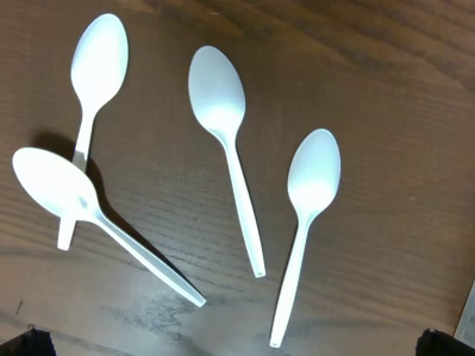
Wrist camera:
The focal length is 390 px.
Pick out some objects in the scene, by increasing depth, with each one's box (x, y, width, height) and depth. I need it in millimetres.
1. white plastic spoon: [13, 148, 193, 159]; 262 mm
2. white plastic spoon: [57, 14, 72, 236]; 262 mm
3. white plastic spoon: [188, 46, 77, 231]; 266 mm
4. white plastic spoon: [270, 129, 70, 219]; 277 mm

